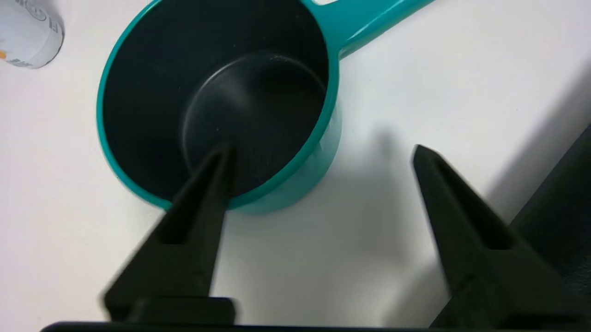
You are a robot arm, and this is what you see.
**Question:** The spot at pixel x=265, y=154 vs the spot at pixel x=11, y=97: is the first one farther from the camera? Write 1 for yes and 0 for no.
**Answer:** 0

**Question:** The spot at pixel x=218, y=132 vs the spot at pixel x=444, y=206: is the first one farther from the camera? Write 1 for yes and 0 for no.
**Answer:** 1

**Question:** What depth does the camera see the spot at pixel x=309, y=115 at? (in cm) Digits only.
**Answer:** 16.8

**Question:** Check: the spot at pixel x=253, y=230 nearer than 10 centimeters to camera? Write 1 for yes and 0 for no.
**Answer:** 0

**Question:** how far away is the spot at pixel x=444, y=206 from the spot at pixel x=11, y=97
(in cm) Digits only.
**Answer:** 34.0

